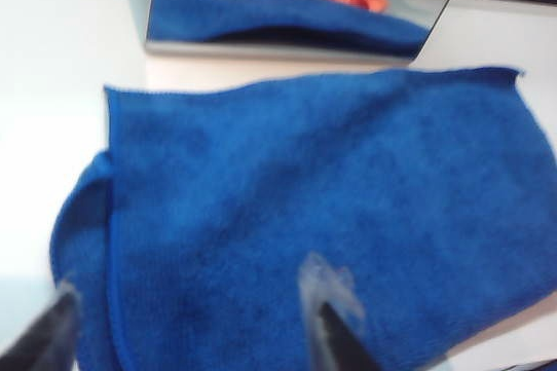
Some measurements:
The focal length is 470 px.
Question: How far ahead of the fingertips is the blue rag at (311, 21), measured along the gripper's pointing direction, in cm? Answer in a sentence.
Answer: The approach-axis offset between the TCP and the blue rag at (311, 21) is 22.4 cm.

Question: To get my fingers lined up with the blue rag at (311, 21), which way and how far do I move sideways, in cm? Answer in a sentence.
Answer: Relative to the jaws, the side-to-side position of the blue rag at (311, 21) is 5.4 cm to the right.

